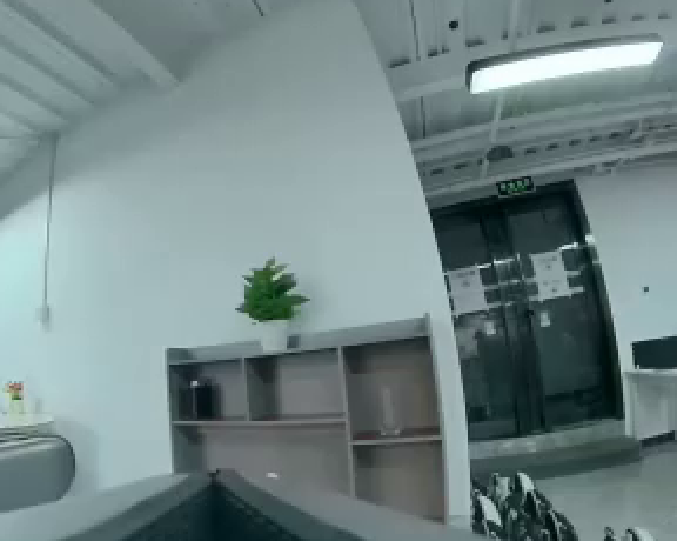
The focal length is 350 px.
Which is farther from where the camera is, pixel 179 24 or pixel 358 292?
pixel 179 24

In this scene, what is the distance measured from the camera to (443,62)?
210.2 cm

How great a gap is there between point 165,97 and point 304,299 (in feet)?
4.356

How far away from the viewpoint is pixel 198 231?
1346 millimetres

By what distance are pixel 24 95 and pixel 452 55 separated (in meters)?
2.582

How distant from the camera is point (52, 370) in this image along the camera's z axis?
1.372 m

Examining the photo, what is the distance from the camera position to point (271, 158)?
52.96 inches

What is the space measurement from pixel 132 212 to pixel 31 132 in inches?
49.58

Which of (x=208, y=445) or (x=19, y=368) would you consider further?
(x=19, y=368)

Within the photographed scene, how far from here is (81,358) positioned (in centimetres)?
134.4

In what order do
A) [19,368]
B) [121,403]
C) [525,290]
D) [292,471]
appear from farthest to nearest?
[525,290] > [19,368] > [121,403] > [292,471]

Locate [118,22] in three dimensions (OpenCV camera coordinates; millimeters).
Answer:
(-889, -1154, 1209)

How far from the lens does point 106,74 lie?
157.7 cm

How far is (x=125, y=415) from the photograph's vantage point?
122.8 centimetres

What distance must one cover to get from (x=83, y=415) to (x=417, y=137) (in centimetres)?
297.2

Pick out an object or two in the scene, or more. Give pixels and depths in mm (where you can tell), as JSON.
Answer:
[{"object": "potted plant", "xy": [271, 290], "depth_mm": 1053}, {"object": "hutch shelves", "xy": [309, 412]}]

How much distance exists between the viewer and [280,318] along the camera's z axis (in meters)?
1.092

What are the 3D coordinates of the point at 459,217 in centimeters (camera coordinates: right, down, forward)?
(133.4, -57.8, 401.5)
